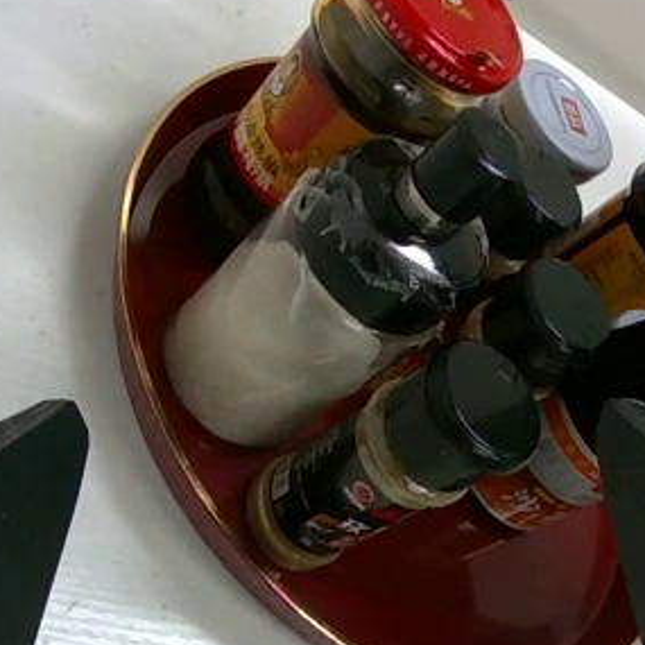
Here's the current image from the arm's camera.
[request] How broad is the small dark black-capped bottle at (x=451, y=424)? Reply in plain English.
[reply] The real-world width of the small dark black-capped bottle at (x=451, y=424) is close to 0.033 meters.
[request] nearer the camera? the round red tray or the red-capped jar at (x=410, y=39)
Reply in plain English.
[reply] In the comparison between the round red tray and the red-capped jar at (x=410, y=39), the closer to the camera is the red-capped jar.
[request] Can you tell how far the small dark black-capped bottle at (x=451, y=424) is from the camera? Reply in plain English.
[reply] As far as I can tell, the small dark black-capped bottle at (x=451, y=424) is 0.234 meters from the camera.
